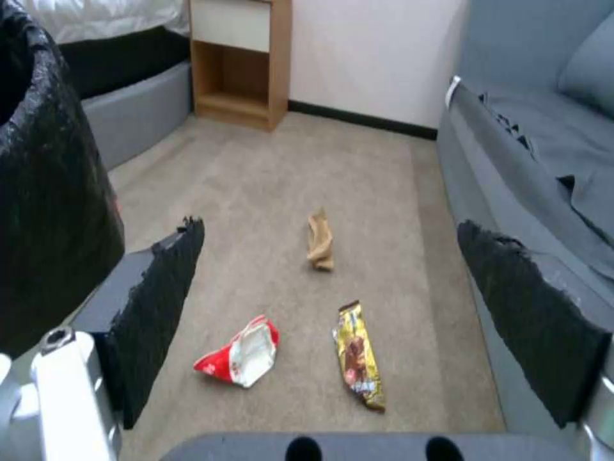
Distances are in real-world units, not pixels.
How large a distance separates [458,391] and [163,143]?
1243mm

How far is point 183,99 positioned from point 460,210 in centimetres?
124.6

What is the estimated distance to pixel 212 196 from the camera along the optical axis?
1045 millimetres

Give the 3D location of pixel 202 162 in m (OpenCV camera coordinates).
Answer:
(-0.413, -0.203, 1.212)

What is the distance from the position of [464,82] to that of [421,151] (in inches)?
14.95

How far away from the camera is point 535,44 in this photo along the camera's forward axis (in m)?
1.265

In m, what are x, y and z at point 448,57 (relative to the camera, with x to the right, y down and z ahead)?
(0.675, -0.630, 1.501)

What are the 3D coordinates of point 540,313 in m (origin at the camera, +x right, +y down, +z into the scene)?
(0.065, 0.017, 0.087)

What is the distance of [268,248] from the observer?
87.7 cm

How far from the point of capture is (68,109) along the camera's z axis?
0.287 meters

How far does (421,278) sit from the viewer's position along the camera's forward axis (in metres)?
0.851

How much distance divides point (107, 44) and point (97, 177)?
0.938m

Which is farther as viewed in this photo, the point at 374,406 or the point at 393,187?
the point at 393,187

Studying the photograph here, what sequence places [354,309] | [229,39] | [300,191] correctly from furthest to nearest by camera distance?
[229,39], [300,191], [354,309]

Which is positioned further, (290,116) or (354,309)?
(290,116)

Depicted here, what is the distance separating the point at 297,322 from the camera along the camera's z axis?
27.66 inches

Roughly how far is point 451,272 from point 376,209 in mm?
300

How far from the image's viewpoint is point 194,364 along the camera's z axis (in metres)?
0.599

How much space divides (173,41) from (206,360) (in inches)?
47.95

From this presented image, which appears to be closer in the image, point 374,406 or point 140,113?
point 374,406

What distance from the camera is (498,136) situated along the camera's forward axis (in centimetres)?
78.3

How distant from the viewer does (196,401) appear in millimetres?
551

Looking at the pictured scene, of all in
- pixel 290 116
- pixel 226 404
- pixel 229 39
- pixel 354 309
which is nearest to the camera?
pixel 226 404
